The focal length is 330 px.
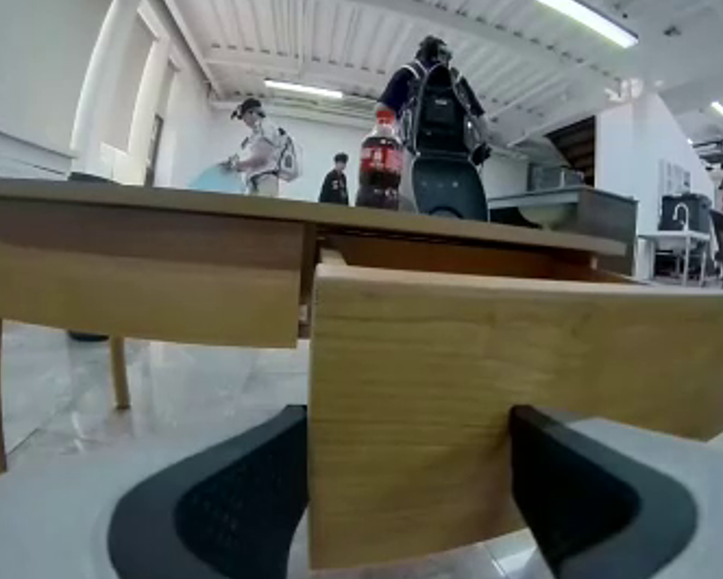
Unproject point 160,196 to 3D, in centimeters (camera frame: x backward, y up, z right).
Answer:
(-24.4, 6.9, -16.3)

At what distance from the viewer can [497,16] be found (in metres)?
2.575

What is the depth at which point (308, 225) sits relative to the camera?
29.5 cm

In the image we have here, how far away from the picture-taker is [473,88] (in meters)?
4.349

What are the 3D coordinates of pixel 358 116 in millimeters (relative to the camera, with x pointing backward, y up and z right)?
(-5321, 3024, -134)

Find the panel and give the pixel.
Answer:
(451, 375)

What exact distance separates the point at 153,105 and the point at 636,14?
213.68 inches

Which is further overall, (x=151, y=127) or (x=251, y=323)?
(x=151, y=127)

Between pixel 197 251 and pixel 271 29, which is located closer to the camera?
pixel 197 251

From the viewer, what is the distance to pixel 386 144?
1.362ft

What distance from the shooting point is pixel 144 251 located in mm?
276

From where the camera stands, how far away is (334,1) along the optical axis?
254.6 cm

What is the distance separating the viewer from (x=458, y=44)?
3283 mm

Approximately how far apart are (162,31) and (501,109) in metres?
4.965

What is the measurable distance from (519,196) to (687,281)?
9.078ft

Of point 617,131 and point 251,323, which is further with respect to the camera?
point 617,131

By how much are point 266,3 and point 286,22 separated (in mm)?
412

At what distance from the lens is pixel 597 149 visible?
3812 mm
